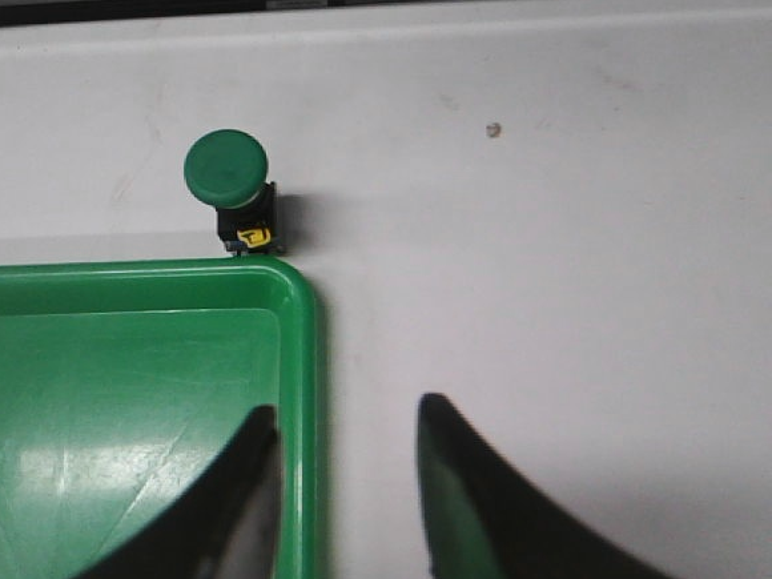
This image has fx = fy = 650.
Between the green button and the green tray, what's closest to the camera? Tell me briefly.
Answer:
It looks like the green button is nearer.
Would you say the green button is wider than 0.07 m?
Answer:
no
Next, the distance between the green tray at (84, 386) and the green button at (226, 165). Measure in meters. Tell me briefly.
Answer:
Roughly 0.143 m.
